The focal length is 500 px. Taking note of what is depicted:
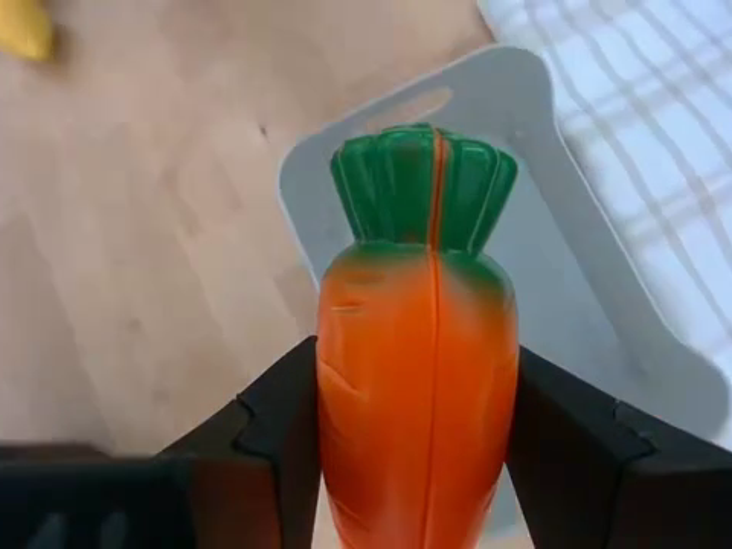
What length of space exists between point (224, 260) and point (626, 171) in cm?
24.2

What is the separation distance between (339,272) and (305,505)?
0.128 ft

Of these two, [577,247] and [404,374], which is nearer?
[404,374]

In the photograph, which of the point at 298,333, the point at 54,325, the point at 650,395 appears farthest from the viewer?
the point at 54,325

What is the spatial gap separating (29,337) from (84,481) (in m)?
0.36

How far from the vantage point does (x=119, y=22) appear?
1.171ft

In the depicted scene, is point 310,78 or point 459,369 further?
point 310,78

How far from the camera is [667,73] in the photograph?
0.27m

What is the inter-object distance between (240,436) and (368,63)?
0.30 m

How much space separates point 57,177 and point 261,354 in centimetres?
19.6

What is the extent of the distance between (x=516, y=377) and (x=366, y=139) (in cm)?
5.0

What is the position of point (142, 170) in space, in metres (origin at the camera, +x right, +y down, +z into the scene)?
(-0.152, -0.071, 0.338)

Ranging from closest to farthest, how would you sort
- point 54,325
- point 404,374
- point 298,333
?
point 404,374, point 298,333, point 54,325

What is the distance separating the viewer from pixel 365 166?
3.42 inches

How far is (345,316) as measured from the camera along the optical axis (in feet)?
0.27

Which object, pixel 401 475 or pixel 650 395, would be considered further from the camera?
pixel 650 395

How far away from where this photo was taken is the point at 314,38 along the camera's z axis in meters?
0.33

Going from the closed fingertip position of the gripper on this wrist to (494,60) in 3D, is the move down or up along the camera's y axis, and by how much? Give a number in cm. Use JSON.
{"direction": "up", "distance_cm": 12.2}

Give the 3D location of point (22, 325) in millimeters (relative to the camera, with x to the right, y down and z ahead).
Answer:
(-234, 35, 336)

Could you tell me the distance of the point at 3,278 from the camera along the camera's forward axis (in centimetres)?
34.3

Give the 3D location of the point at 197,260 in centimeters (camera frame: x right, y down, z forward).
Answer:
(-10.9, -0.9, 32.2)

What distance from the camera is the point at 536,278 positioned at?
0.28m

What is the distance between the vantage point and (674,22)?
0.28m

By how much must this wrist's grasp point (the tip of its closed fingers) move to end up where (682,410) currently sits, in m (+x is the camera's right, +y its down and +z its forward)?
(0.127, 0.040, 0.103)

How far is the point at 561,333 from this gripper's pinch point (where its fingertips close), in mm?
195

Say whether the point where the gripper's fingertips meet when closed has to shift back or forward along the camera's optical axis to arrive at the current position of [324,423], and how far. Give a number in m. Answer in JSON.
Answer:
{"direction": "back", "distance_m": 0.026}

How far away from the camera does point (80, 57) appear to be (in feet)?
1.18
